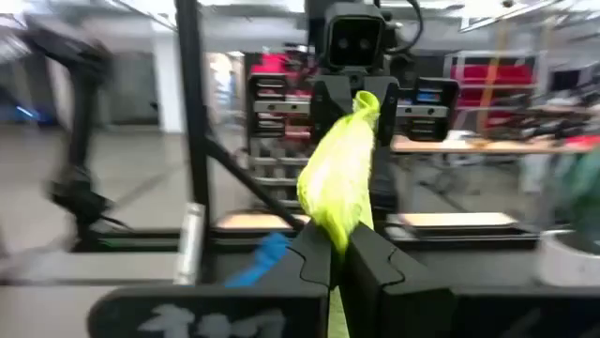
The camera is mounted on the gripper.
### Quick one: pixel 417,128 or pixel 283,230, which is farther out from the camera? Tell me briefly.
Between pixel 283,230 and pixel 417,128, the one lying at greater depth is pixel 283,230.

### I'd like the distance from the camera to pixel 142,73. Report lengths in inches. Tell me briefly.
The depth of pixel 142,73 is 168.0 inches.

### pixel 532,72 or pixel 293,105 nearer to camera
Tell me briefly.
Comparing how far pixel 532,72 and pixel 293,105 are from the camera, the nearer is pixel 293,105.

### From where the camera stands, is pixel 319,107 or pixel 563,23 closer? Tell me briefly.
Between pixel 319,107 and pixel 563,23, the one more in the foreground is pixel 319,107.

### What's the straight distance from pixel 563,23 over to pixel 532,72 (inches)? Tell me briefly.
As the crow flies, pixel 563,23 to pixel 532,72 is 35.3 inches.

